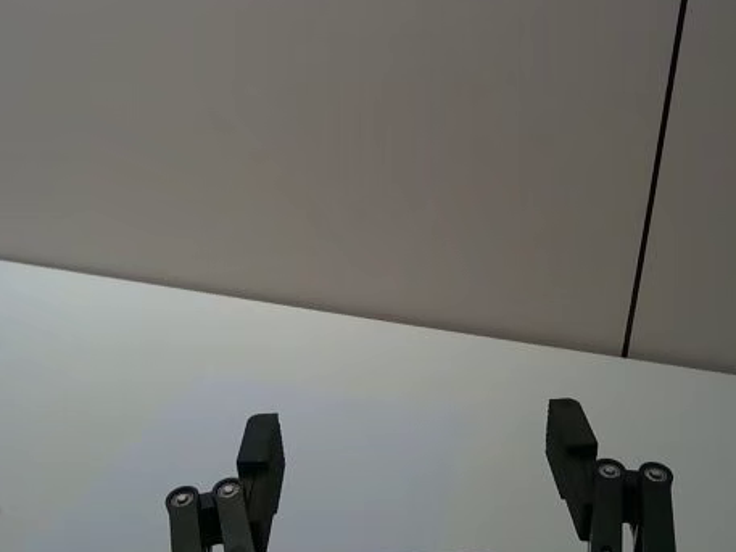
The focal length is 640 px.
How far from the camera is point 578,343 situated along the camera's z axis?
20.95 inches

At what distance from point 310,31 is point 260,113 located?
8.2cm

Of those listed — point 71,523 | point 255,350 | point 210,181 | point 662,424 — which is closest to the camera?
point 71,523

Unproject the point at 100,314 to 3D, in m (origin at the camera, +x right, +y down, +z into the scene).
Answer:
(-0.239, 0.034, 0.578)

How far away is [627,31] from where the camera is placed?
42.6cm

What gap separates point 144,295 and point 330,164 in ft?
0.75

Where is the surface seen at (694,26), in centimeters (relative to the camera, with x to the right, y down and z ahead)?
(22.1, -16.9, 41.2)

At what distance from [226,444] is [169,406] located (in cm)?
6.1

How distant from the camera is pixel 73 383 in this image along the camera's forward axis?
0.48 m

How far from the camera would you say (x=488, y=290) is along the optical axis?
537 mm

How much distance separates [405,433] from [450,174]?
207 mm

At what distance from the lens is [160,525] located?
357 mm

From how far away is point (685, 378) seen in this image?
1.614 ft

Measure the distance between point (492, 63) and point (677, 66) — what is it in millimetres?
128

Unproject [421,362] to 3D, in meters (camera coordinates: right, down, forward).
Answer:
(0.043, 0.070, 0.513)

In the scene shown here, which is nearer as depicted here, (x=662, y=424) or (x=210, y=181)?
(x=662, y=424)

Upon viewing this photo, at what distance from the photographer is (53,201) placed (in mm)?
639

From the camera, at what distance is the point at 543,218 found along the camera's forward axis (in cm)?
49.7

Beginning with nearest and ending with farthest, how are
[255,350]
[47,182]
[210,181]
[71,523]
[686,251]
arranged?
[71,523]
[686,251]
[255,350]
[210,181]
[47,182]

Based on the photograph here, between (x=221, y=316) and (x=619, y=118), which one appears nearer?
(x=619, y=118)

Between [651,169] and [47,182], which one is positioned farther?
[47,182]

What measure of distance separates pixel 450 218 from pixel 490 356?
0.391ft

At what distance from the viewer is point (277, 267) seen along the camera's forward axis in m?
0.59
